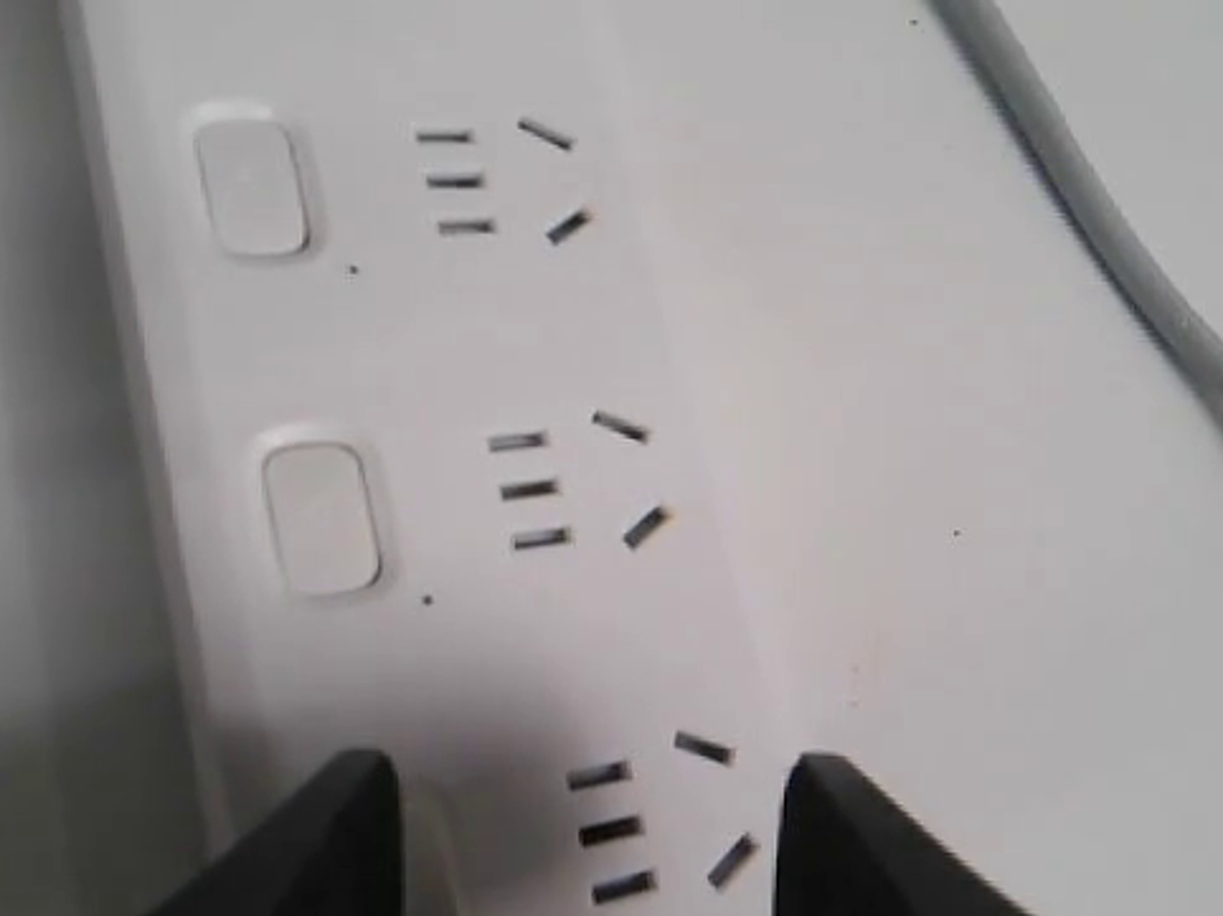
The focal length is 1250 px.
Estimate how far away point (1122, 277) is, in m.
0.245
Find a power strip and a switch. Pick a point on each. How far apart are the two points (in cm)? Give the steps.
Power strip: pixel (445, 556), depth ≈ 15.1 cm
Switch: pixel (315, 488), depth ≈ 14.8 cm
Gap in the image plane ≈ 1.7 cm
Depth gap = 15.1 - 14.8 = 0.3 cm
Straight-line distance = √(gap in the image plane² + depth gap²) = √(1.7² + 0.3²) = 1.7 cm
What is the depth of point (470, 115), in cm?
17.0
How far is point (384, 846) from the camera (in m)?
0.107
